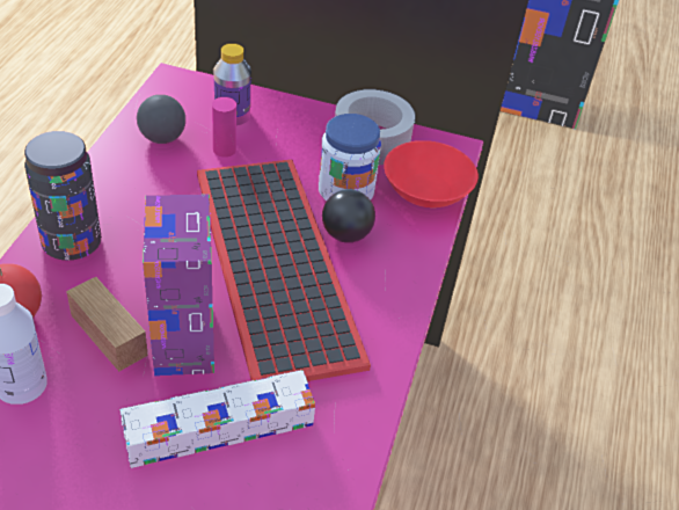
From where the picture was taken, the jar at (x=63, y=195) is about 0.98 m away.
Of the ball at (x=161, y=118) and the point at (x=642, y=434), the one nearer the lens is the ball at (x=161, y=118).
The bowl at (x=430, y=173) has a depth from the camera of 1.23 m.
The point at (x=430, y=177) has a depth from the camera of 1.22 m.
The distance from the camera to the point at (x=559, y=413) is 1.77 m.
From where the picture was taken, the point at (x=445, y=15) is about 1.35 m away.
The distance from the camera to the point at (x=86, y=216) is 1.02 m.
